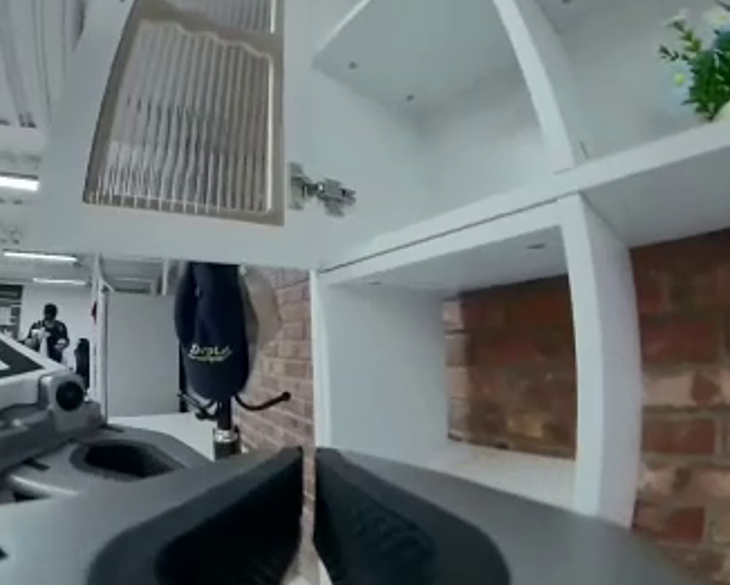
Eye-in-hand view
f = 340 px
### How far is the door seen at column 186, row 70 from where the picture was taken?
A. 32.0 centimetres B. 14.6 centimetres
A

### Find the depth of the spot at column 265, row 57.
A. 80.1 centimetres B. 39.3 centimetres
B

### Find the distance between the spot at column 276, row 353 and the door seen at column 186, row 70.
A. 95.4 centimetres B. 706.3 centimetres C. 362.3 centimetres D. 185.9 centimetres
A

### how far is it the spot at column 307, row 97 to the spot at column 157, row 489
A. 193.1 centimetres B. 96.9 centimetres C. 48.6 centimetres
C

